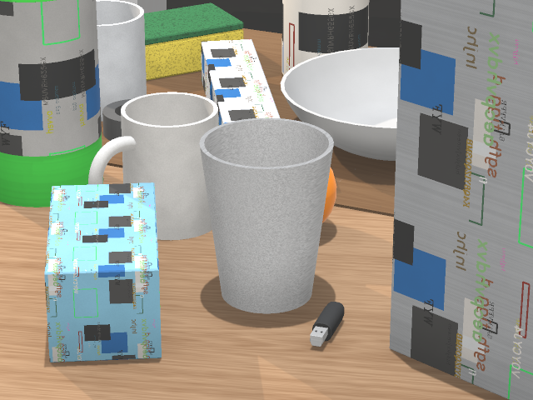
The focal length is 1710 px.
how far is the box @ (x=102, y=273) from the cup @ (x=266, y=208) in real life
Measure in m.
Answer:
Approx. 0.112 m
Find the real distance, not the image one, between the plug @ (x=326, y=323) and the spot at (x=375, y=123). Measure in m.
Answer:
Approx. 0.352 m
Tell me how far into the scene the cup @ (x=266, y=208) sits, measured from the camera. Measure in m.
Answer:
Approx. 1.052 m
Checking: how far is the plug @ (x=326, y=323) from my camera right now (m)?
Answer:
Approx. 1.055 m
